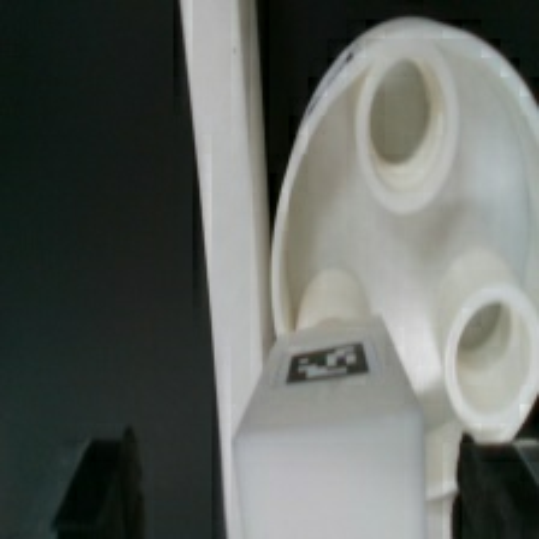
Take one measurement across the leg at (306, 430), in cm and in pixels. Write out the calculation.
Actual size ≈ 3.4 cm
Endpoints: (239, 430), (419, 430)
Apparent size = 419 - 239 = 180 px
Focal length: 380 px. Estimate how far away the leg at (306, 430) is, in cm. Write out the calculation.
Distance from the camera = focal length · actual size / apparent size = 380 · 3.4 / 180 = 7.2 cm
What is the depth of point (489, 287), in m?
0.14
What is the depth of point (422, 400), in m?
0.17
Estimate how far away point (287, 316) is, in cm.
16.0
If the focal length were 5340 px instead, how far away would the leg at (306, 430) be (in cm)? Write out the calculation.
Distance from the camera = focal length · actual size / apparent size = 5340 · 3.4 / 180 = 100.9 cm
